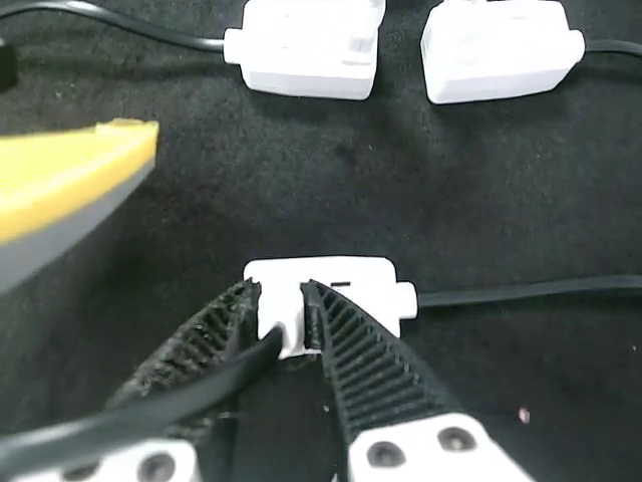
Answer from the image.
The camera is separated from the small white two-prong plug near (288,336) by twelve centimetres.
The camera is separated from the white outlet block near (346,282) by fifteen centimetres.
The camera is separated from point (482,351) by sixteen centimetres.
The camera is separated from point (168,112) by eighteen centimetres.
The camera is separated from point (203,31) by eighteen centimetres.
